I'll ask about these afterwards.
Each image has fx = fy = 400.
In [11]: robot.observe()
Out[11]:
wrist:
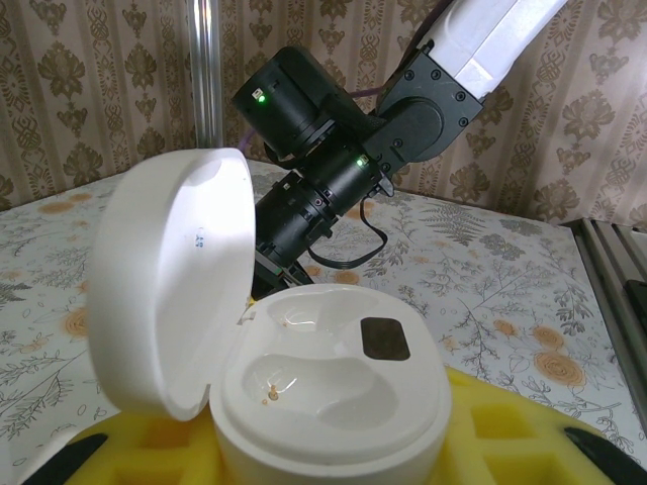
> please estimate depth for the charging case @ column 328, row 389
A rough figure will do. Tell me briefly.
It's roughly 60 mm from the lens.
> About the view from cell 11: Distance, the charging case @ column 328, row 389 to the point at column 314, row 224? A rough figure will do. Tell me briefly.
About 247 mm apart.
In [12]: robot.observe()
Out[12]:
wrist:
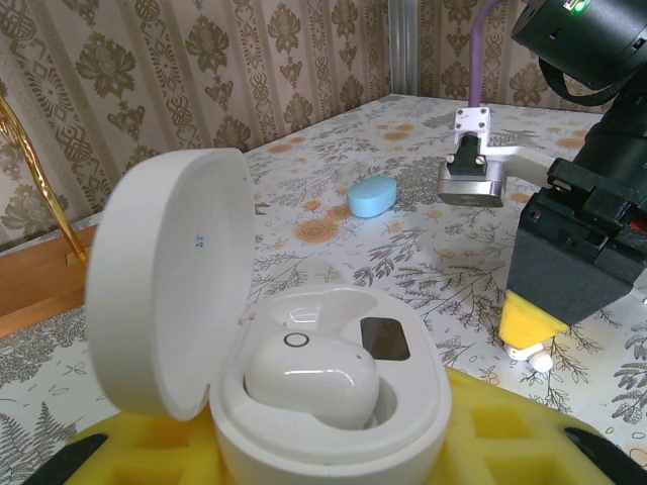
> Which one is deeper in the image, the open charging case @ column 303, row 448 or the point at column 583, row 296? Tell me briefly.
My answer is the point at column 583, row 296.
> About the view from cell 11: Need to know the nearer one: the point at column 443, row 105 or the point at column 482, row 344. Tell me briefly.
Should be the point at column 443, row 105.
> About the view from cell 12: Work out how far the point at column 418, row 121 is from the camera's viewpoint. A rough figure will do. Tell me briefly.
It's 658 mm away.
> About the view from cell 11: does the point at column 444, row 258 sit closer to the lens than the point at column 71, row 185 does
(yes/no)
Yes
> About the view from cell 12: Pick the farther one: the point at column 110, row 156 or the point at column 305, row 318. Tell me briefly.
The point at column 110, row 156 is farther.
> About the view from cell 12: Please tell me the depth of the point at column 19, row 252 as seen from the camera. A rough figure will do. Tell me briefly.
That's 400 mm.
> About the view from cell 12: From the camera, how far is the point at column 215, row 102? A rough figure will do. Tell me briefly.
Its depth is about 585 mm.
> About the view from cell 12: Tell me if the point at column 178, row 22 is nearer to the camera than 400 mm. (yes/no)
No
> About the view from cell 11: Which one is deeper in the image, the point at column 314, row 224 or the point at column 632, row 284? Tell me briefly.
The point at column 632, row 284.
